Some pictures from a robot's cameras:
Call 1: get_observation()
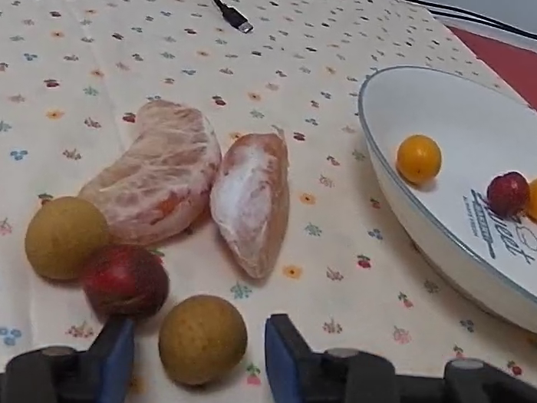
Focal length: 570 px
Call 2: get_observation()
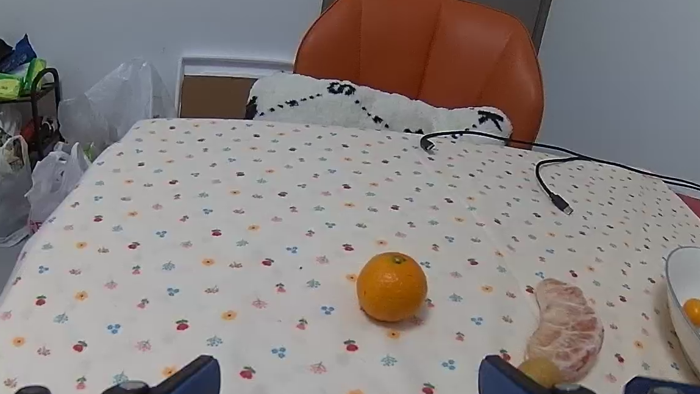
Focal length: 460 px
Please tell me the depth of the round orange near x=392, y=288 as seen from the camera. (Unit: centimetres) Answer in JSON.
{"value_cm": 23.8}
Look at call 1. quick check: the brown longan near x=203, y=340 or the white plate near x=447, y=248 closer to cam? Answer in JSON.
{"value": "brown longan"}
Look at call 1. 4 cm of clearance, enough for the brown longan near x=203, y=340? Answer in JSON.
{"value": true}
